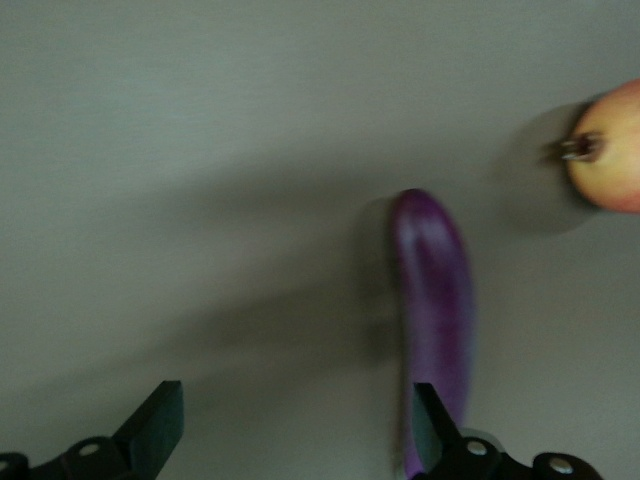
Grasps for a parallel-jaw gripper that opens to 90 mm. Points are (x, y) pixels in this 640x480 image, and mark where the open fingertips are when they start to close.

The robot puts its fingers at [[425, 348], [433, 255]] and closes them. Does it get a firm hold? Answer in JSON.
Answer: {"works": false, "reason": "too_narrow"}

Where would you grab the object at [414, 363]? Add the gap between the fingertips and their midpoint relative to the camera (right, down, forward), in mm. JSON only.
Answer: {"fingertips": [[360, 306], [492, 271]], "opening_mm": 86, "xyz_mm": [64, 27, 235]}

